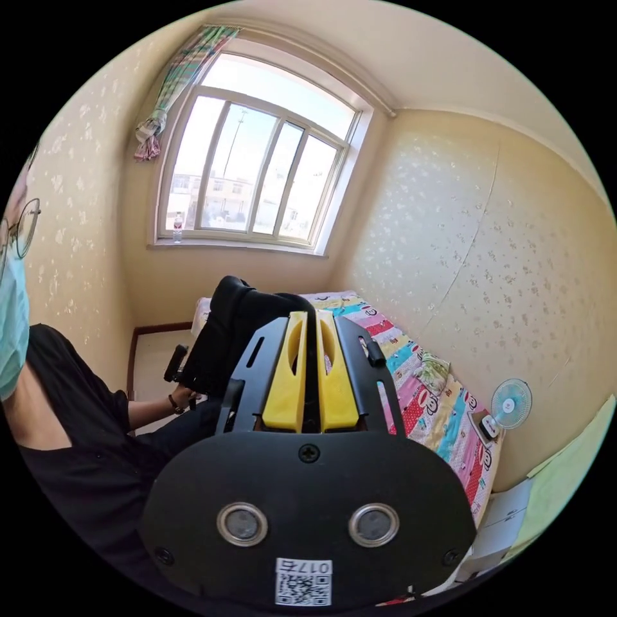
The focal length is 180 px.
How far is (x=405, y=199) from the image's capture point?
1619mm

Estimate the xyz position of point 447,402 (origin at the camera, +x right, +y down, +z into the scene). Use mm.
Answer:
(1118, 695, 1103)

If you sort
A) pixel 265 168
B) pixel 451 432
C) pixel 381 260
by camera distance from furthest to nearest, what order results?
1. pixel 381 260
2. pixel 265 168
3. pixel 451 432

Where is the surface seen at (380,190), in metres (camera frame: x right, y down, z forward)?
(0.898, -1.560, 1.827)

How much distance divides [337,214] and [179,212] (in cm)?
176.2

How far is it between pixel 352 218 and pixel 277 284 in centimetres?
134.4

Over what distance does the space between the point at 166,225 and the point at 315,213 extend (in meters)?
1.75

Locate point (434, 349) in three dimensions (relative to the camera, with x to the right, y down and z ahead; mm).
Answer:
(1289, 343, 1574)

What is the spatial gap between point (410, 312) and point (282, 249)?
5.150 ft

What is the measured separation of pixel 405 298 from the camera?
179.9cm

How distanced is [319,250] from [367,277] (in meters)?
0.74

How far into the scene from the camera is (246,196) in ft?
5.11

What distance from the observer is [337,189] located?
195.0 cm

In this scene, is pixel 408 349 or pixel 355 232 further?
pixel 355 232

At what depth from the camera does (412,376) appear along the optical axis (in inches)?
50.40

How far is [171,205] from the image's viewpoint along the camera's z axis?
115.8 centimetres

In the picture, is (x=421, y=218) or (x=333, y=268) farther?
(x=333, y=268)

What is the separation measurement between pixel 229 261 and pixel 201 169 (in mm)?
970

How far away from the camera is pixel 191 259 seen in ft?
5.01

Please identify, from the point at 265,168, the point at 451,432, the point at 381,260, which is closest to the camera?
the point at 451,432

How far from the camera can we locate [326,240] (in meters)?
2.22

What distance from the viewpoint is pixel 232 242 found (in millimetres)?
1684

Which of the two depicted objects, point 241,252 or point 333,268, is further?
point 333,268
